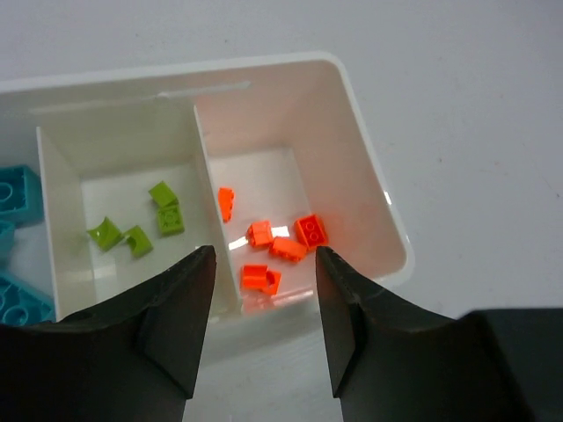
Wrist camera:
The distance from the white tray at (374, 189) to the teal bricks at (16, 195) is 0.223 m.
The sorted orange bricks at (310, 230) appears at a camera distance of 0.254 m.
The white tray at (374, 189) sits 0.191 m from the camera.
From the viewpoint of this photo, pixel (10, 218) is 0.214 m away.
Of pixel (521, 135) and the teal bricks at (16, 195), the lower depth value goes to the teal bricks at (16, 195).
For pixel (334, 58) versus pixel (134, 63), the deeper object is pixel (134, 63).
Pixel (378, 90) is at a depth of 0.324 m.
